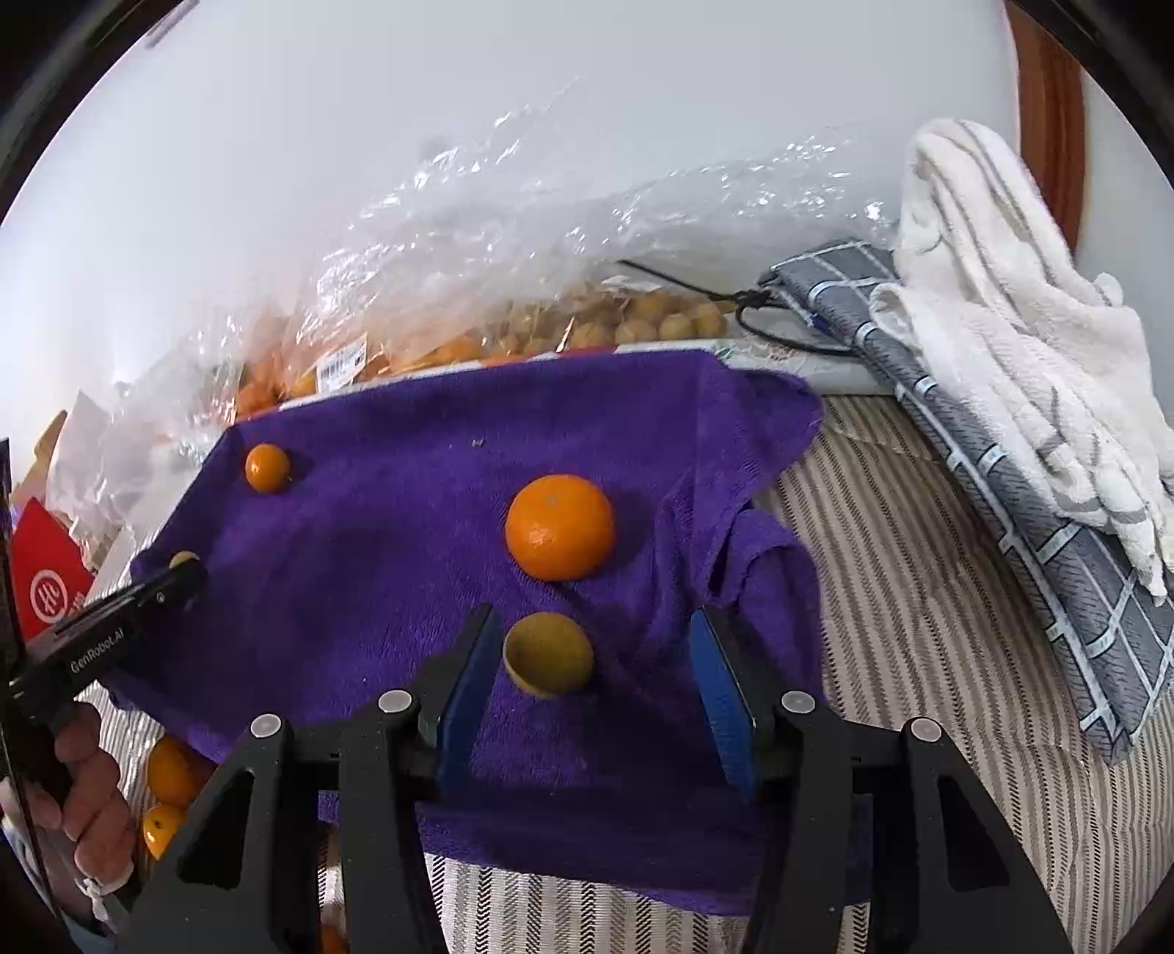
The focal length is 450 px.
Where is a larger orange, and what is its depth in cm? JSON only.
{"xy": [560, 528], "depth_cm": 15.1}
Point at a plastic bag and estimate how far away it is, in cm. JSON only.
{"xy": [483, 256], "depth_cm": 27.0}
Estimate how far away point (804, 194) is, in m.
0.181
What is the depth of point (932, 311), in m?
0.147
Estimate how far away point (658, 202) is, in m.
0.207
